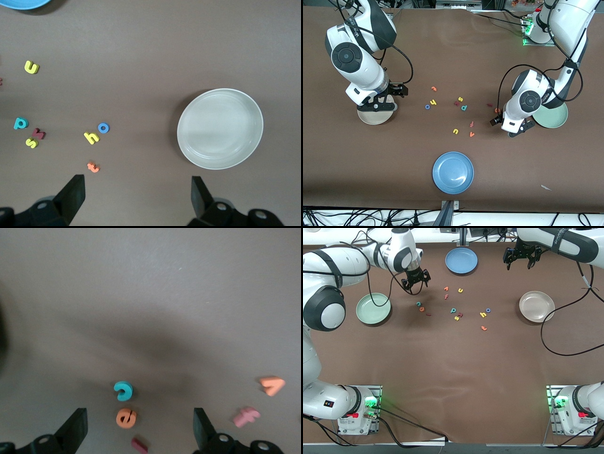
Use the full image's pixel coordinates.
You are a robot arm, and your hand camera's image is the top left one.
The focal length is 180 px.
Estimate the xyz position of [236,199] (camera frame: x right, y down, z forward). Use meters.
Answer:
(0.232, 0.235, 0.495)

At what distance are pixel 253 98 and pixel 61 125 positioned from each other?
46.1 cm

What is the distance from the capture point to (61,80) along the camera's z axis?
41.1 cm

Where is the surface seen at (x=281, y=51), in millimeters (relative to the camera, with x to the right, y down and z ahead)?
(283, -135, 395)

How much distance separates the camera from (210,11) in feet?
1.228

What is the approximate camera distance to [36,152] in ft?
1.504

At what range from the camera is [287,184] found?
19.01 inches

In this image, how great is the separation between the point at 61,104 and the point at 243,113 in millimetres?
429

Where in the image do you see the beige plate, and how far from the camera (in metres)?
(220, 128), 0.437 metres

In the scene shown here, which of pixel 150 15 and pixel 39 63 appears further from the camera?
pixel 39 63

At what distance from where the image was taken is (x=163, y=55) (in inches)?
15.62

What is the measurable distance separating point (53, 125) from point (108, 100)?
6.06 inches

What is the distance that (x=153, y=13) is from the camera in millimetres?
375

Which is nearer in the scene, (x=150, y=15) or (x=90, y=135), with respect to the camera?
(x=150, y=15)

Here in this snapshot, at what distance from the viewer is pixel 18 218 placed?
0.333 feet

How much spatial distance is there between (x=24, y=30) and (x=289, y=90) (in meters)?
0.603

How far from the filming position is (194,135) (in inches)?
17.34

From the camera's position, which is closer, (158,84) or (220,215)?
(220,215)
